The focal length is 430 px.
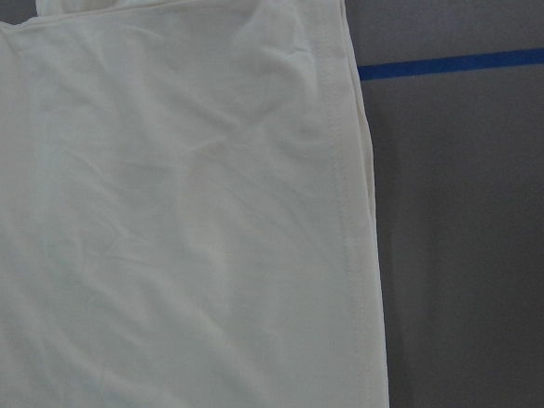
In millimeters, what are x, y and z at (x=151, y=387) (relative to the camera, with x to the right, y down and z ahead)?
(-89, 135, 317)

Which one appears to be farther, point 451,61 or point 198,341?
point 198,341

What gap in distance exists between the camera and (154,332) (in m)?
0.319

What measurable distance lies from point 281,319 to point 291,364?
0.032 meters

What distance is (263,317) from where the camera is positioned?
11.92 inches

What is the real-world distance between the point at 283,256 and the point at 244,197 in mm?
51

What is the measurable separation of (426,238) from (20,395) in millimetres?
324

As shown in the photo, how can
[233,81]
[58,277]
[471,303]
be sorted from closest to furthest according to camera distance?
[471,303] → [233,81] → [58,277]

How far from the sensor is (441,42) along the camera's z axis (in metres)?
0.289

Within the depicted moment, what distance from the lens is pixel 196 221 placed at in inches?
12.38

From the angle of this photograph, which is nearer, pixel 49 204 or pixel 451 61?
pixel 451 61

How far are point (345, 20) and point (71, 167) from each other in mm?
228

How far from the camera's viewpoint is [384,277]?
295 millimetres

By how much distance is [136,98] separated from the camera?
320mm

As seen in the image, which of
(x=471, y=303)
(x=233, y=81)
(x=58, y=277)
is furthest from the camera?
(x=58, y=277)

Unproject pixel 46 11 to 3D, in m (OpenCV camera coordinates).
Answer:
(-0.179, -0.152, 0.339)

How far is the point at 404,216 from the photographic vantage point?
29.2 cm

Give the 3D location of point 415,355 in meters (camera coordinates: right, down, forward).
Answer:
(0.096, 0.101, 0.289)

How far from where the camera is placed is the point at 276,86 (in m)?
0.302

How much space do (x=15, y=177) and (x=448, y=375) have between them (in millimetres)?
351

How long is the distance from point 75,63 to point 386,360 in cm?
31.0

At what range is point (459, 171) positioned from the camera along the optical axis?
0.939 feet

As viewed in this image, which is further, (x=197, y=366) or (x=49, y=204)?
(x=49, y=204)
